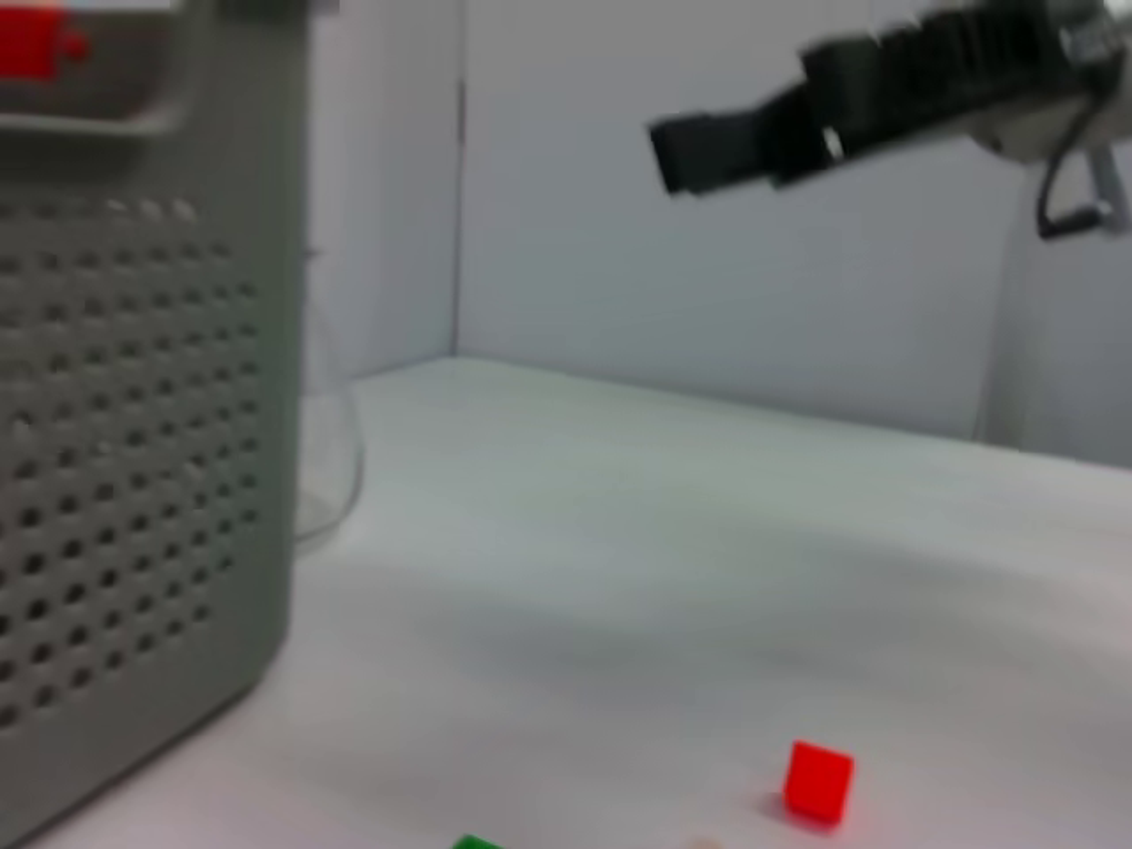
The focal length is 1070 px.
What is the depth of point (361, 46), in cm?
69.3
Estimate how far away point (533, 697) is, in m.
0.34
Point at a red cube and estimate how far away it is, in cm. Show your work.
Position in the image: (819, 779)
Endpoints: (788, 777), (848, 792)
Size in pixels = sqrt((848 - 788)**2 + (792 - 777)**2) = 62 px
Real size ~ 1.5 cm
Depth = focal length * real size / size in pixels = 1070 * 1.5 / 62 = 25.9 cm
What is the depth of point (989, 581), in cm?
46.7
